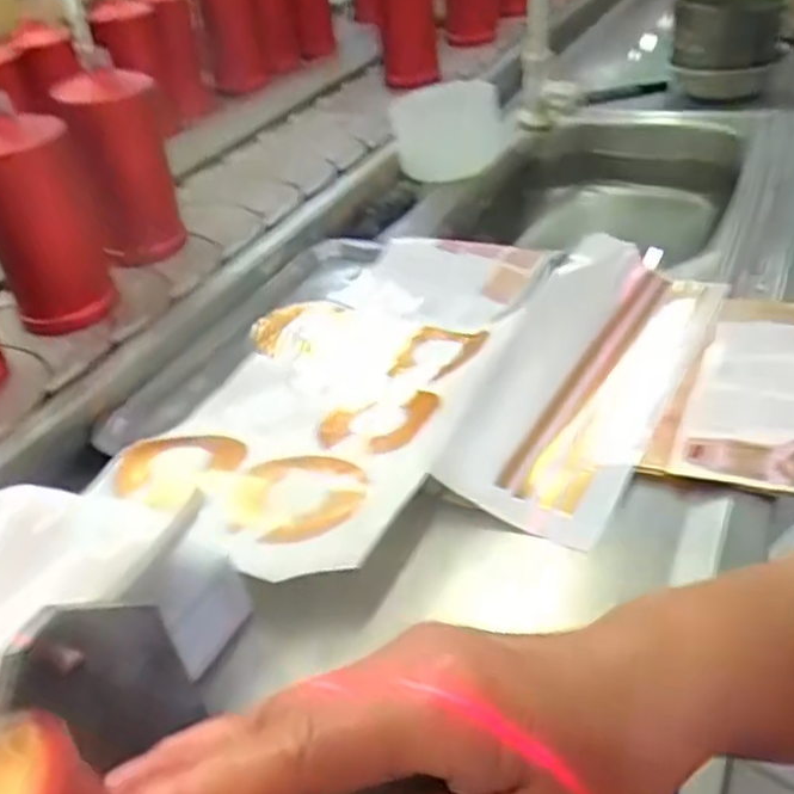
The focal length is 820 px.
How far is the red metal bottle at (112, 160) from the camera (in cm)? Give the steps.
Edges: (94, 58), (170, 256)
Real span ≈ 20.2 cm
Span in pixels = √((170 − 94)² + (256 − 58)²) = 212 px
Distance from the camera = focal length × real span / span in pixels = 820 × 20.2 / 212 = 78.1 cm
